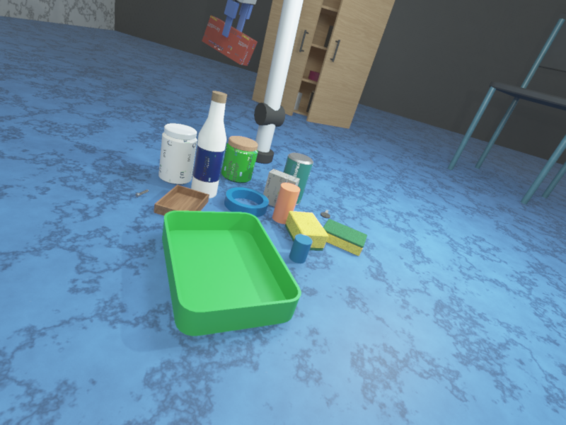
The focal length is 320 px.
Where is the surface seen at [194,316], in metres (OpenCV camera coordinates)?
(-0.110, 0.128, 0.396)

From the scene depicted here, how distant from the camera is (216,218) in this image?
2.029ft

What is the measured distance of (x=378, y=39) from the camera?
177.4cm

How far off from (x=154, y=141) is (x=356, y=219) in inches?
25.26

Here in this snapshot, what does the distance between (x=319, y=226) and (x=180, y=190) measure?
322 mm

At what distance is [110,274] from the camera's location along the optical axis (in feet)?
1.529

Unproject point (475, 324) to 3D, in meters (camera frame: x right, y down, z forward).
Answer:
(0.355, 0.207, 0.589)

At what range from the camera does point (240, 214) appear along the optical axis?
0.635 metres

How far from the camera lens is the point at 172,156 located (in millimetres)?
720

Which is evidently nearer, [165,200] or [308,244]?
[308,244]

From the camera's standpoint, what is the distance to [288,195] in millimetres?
697

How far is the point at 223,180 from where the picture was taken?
0.849 meters

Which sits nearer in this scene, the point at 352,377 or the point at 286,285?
the point at 352,377

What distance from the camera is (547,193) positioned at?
1729mm

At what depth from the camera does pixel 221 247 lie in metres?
0.588

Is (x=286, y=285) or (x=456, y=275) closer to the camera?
(x=286, y=285)

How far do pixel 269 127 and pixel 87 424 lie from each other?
33.72 inches

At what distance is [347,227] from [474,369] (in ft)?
1.152

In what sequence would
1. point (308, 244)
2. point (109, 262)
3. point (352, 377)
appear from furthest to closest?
1. point (308, 244)
2. point (109, 262)
3. point (352, 377)

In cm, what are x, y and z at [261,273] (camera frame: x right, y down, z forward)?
(-3.7, 10.5, 55.3)

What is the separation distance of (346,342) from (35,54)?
193.2cm

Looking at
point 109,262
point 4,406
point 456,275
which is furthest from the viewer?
point 456,275

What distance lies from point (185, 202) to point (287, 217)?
224mm
